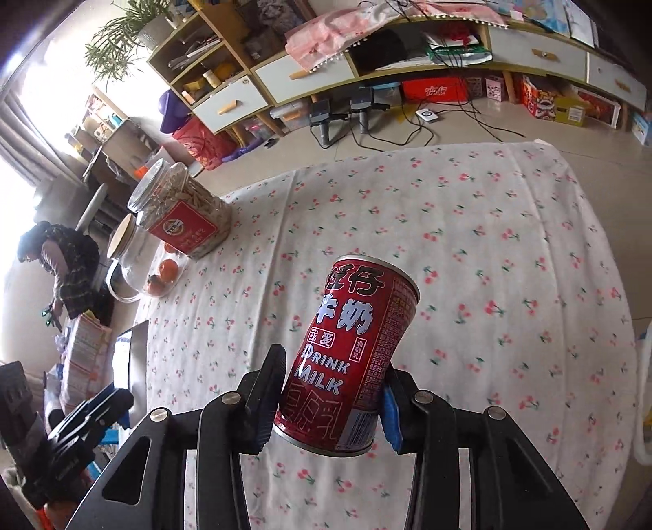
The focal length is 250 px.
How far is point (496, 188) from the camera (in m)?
0.210
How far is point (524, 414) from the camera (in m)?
0.131
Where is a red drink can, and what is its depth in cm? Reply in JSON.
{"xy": [327, 413], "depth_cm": 8.2}
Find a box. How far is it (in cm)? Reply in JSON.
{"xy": [435, 89], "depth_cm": 71.4}
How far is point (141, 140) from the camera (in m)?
1.292
